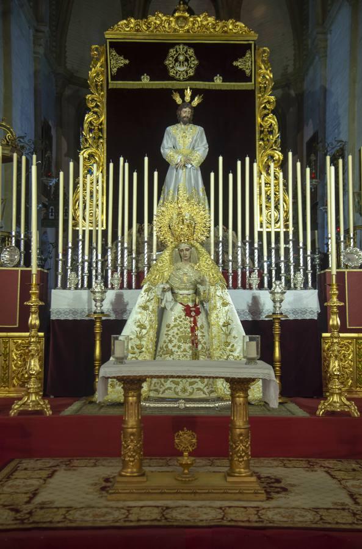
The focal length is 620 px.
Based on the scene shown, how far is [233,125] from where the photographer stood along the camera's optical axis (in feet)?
33.6

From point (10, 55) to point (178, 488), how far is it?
30.0 feet

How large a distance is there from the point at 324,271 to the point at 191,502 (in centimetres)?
390

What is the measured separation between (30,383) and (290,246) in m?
3.44

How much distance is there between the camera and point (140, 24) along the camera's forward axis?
33.4ft

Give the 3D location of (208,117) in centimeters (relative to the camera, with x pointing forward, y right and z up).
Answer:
(1047, 46, 265)

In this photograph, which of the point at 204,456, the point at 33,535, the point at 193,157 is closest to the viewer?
the point at 33,535

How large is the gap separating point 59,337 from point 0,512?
3365 mm

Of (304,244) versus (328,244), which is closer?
(328,244)

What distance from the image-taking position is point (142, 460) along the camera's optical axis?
4633mm

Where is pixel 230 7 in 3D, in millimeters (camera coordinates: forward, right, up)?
(14516, 1157, 6263)

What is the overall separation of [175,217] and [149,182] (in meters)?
4.00

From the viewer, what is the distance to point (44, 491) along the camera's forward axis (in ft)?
13.8

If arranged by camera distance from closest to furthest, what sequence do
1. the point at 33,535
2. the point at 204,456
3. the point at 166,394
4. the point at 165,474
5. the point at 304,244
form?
the point at 33,535 → the point at 165,474 → the point at 204,456 → the point at 166,394 → the point at 304,244

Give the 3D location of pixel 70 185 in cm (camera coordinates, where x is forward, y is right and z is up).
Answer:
(747, -133, 107)

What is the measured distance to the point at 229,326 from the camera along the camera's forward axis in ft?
21.1

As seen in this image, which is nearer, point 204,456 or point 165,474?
point 165,474

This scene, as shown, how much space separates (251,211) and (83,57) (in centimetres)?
726

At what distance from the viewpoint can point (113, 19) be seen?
15.1 m

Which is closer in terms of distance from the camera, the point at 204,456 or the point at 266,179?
the point at 204,456

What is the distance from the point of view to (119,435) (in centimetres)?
529

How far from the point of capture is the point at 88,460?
5121 millimetres

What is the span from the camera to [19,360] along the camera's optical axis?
6.71m
